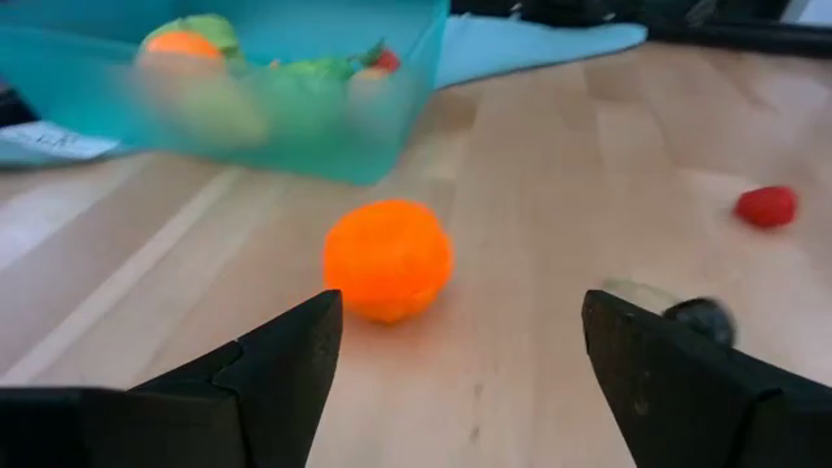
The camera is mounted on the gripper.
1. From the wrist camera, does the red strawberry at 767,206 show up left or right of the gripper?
right
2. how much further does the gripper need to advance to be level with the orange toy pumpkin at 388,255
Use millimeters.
The orange toy pumpkin at 388,255: 43 millimeters.
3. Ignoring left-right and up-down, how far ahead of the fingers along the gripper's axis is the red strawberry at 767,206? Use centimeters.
Roughly 12.2 centimeters ahead of the tips.
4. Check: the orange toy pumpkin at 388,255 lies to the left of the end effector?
yes
